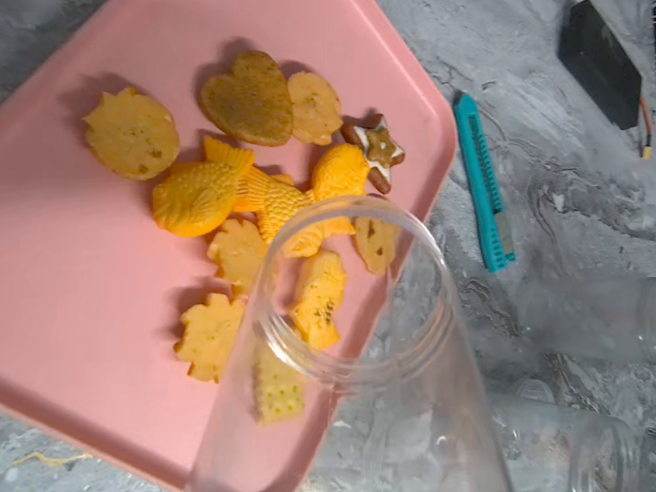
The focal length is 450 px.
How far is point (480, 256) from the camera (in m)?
0.39
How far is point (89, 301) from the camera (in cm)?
21.1
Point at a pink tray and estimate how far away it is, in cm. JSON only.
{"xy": [13, 254], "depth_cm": 19.5}
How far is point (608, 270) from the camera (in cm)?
53.1
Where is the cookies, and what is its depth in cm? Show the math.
Pixel: (199, 198)
Edges: (165, 229), (242, 149)
Apparent size = sqrt((242 - 165)^2 + (229 - 149)^2) = 111 px
Actual size: about 5.8 cm
Distance from the camera = focal length * actual size / apparent size = 450 * 5.8 / 111 = 23.5 cm
